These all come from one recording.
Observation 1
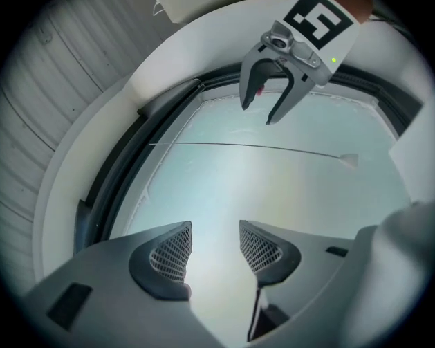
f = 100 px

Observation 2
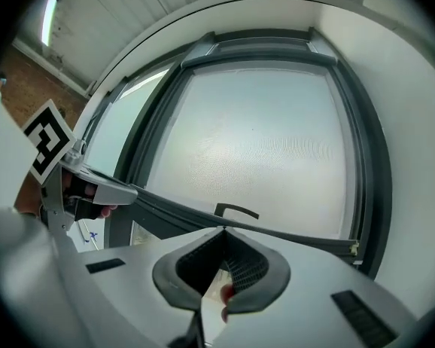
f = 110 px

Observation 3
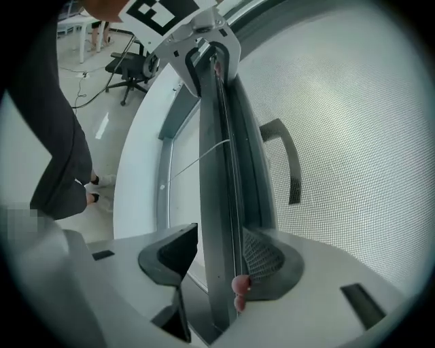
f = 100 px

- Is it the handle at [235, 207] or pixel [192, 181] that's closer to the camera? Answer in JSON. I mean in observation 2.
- {"result": "handle at [235, 207]"}
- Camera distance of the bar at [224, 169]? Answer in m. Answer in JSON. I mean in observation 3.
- {"result_m": 0.137}
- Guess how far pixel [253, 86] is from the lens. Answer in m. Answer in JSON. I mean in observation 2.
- {"result_m": 0.430}
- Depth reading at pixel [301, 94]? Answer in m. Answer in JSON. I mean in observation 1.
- {"result_m": 0.080}
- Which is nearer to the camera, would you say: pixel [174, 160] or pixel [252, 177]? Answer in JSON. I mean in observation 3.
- {"result": "pixel [252, 177]"}
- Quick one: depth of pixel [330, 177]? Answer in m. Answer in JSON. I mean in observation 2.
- {"result_m": 0.262}
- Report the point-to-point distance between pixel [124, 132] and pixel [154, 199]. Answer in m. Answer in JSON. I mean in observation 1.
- {"result_m": 0.889}
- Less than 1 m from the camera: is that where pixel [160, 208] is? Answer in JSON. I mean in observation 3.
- {"result": true}
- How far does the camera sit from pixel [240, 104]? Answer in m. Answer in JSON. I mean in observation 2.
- {"result_m": 0.425}
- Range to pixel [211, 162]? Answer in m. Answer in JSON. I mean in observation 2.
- {"result_m": 0.399}
